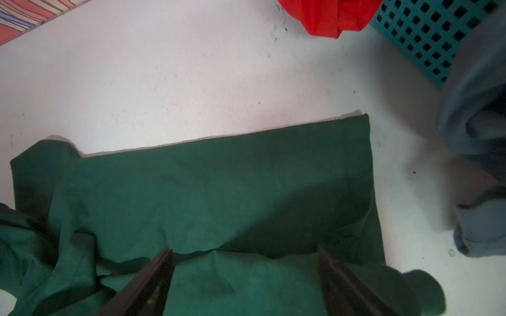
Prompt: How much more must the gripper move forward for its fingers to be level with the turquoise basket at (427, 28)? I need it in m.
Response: Roughly 0.117 m.

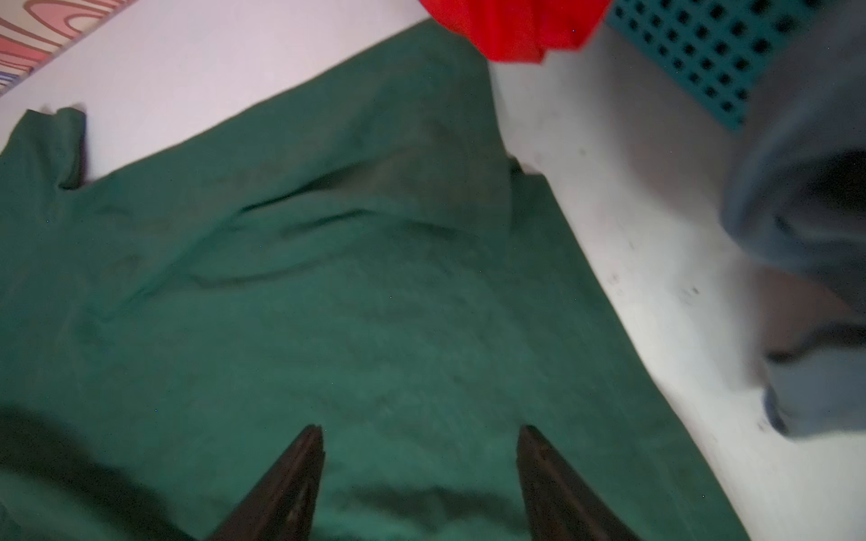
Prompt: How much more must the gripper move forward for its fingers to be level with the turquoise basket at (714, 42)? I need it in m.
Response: Roughly 0.101 m.

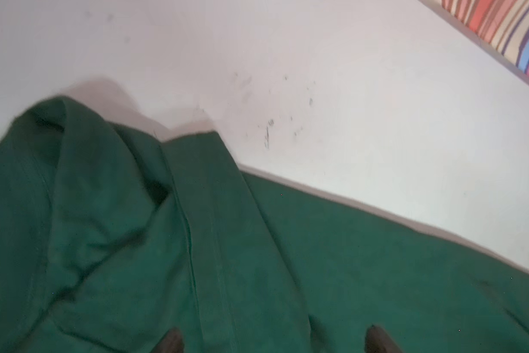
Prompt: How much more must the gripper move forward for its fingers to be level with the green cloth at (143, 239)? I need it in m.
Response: Roughly 0.092 m.

